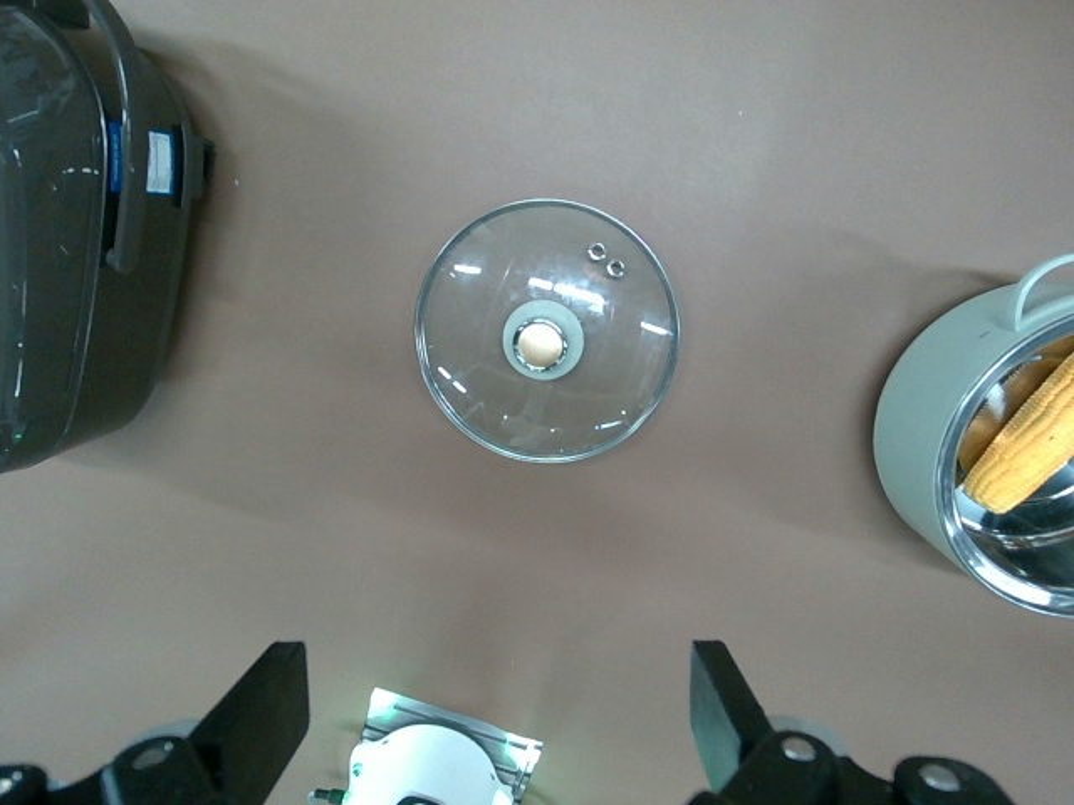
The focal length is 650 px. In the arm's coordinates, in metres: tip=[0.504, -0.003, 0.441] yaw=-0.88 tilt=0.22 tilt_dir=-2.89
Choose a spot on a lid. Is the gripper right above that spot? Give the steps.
Lid: pixel (546, 327)
Where the gripper would land: (575, 343)
Error right in the picture ~ -0.023 m
Error up in the picture ~ 0.016 m
Picture right, in the arm's axes = (cos(yaw), sin(yaw)) = (cos(-0.88), sin(-0.88)) = (0.637, -0.771)
Picture up, in the arm's axes = (-sin(yaw), cos(yaw)) = (0.771, 0.637)
Move = error right * picture right + error up * picture up = -0.023 * (0.637, -0.771) + 0.016 * (0.771, 0.637) = (-0.002, 0.028) m
Goal = tip + move = (0.504, -0.003) + (-0.002, 0.028) = (0.502, 0.025) m
Distance to move = sqrt((-0.002)**2 + 0.028**2) = 0.028 m
Lined up (within 0.02 m)? 0.028 >= 0.02, so no
